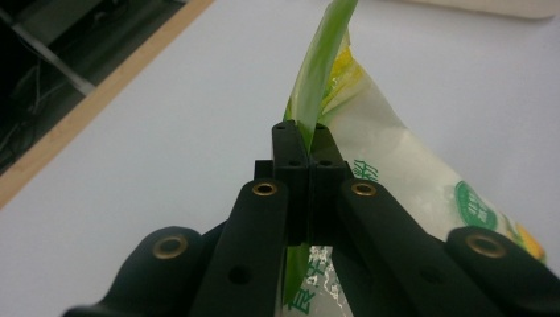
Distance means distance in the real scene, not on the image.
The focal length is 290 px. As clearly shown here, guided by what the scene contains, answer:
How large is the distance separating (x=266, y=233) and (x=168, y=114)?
0.903ft

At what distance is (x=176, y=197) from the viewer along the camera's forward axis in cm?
25.0

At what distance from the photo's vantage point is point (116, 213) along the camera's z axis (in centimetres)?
25.6

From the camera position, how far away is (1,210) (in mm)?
285

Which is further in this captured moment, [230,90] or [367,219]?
[230,90]

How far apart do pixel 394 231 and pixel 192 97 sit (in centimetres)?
28.7

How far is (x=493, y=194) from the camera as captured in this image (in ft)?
0.642

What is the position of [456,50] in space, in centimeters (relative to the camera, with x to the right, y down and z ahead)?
(16.4, -10.1, 26.6)

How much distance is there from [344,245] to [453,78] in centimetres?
23.8

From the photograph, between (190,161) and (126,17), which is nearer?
(190,161)

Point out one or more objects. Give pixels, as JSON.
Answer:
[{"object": "printed bag", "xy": [424, 198]}]

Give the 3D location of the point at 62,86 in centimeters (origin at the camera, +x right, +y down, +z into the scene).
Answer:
(-120.1, -39.9, 157.0)

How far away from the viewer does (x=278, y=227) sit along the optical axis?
0.211 ft

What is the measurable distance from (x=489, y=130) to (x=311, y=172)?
20.4cm

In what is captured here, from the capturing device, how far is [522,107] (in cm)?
22.3

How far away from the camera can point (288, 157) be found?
3.54 inches

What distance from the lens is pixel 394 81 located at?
263mm

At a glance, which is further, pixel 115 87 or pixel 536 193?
pixel 115 87
